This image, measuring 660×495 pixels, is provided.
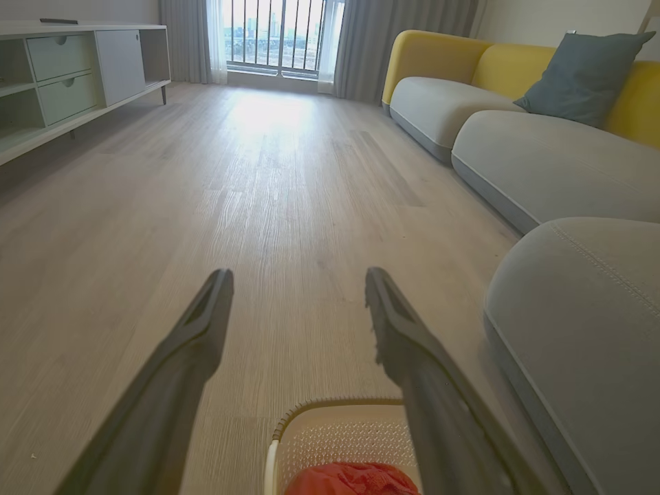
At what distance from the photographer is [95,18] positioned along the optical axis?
1.791 m

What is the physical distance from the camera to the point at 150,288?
0.797m

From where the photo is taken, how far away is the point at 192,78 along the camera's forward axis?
303.9cm

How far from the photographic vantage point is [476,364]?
2.511 ft

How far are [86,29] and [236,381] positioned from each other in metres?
1.452

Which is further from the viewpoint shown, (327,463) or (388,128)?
(388,128)

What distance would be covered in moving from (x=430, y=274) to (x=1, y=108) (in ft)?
4.991

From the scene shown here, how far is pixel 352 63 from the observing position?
3.201 metres

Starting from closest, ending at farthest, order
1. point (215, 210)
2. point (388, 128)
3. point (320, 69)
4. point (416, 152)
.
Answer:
point (215, 210) → point (416, 152) → point (388, 128) → point (320, 69)

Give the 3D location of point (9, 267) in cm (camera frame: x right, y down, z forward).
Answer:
(-80.6, 5.1, 78.2)

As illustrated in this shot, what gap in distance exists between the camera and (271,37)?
315.2cm

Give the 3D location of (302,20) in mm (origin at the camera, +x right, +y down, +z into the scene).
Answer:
(-266, -2152, 3110)

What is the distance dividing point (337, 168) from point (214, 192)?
0.627 m

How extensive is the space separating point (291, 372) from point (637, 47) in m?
1.851

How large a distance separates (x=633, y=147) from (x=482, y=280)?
0.717 metres

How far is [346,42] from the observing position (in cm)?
310.4

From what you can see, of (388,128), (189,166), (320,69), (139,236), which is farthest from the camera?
(320,69)

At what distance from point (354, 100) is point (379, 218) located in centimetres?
248.5

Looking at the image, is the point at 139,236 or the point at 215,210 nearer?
the point at 139,236

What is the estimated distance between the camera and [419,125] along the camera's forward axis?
6.856 feet

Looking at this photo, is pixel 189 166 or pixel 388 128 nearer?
pixel 189 166

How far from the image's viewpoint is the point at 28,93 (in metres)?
1.021

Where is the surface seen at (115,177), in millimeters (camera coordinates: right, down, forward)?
(-834, -271, 1251)
